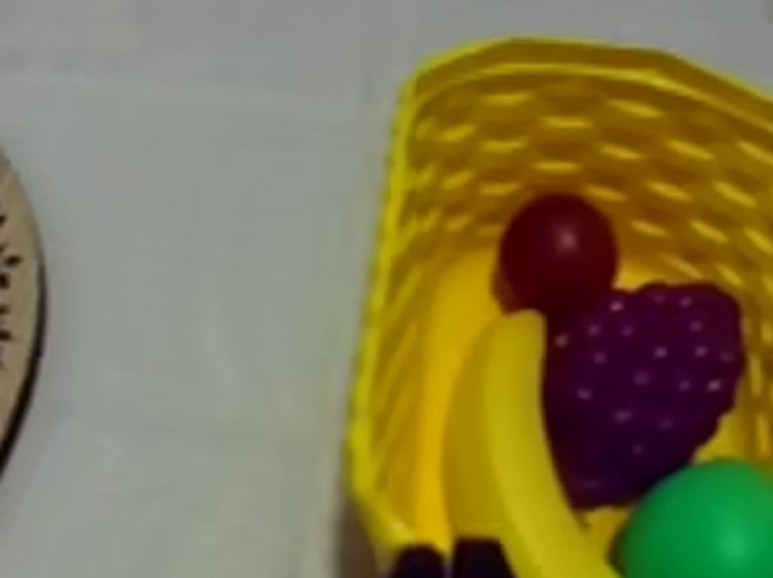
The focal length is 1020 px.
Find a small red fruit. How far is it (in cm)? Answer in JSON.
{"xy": [558, 243], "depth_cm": 37.7}
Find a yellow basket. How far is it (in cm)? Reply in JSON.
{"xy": [740, 199], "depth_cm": 38.6}
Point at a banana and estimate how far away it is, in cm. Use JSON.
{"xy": [503, 488], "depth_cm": 31.6}
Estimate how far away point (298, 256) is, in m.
0.396
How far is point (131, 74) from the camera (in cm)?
43.7
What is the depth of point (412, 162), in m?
0.344
